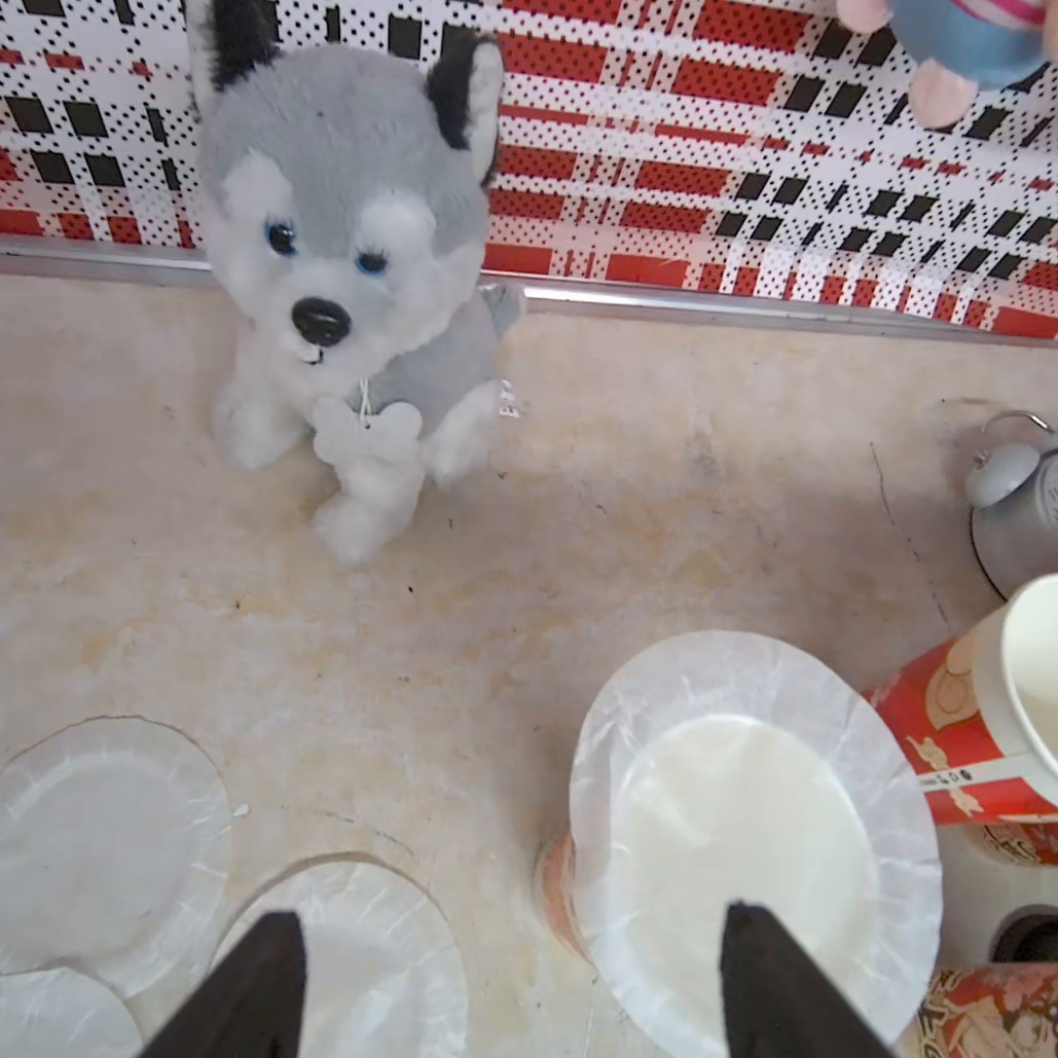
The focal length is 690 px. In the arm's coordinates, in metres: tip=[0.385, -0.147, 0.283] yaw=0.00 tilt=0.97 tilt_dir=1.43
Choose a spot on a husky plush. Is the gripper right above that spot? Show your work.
Husky plush: pixel (358, 253)
Where the gripper would land: (404, 945)
Error right in the image ≈ -0.041 m
Error up in the image ≈ 0.219 m
Image right, in the arm's axes = (cos(yaw), sin(yaw)) = (cos(0.00), sin(0.00)) = (1.000, 0.000)
Image up, in the arm's axes = (-sin(yaw), cos(yaw)) = (0.000, 1.000)
Move = error right · image right + error up · image up = -0.041 · (1.000, 0.000) + 0.219 · (0.000, 1.000) = (-0.041, 0.219) m
Target = tip + move = (0.385, -0.147) + (-0.041, 0.219) = (0.344, 0.072) m
Distance to move = √((-0.041)² + 0.219²) = 0.223 m
Lined up (within 0.02 m)? 0.223 ≥ 0.02, so no
